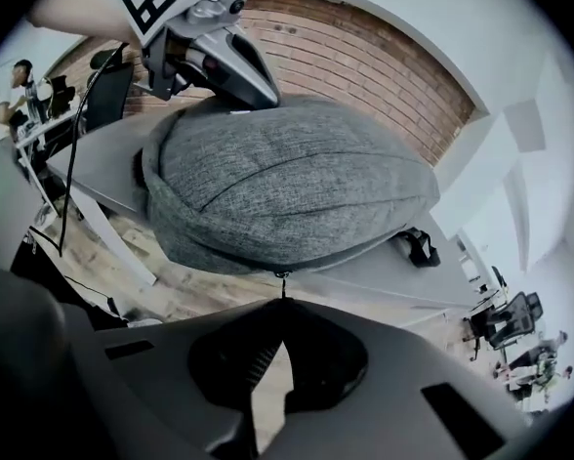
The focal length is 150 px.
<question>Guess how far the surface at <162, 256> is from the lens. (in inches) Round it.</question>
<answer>28 inches.</answer>
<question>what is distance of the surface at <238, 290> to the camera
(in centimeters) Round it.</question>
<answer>78 centimeters.</answer>
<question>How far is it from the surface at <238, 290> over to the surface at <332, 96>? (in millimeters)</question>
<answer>1130 millimeters.</answer>
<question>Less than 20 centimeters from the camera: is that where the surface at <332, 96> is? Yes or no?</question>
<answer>No.</answer>
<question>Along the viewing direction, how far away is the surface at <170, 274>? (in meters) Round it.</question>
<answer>0.68 meters.</answer>
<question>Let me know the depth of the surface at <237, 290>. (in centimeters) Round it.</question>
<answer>78 centimeters.</answer>
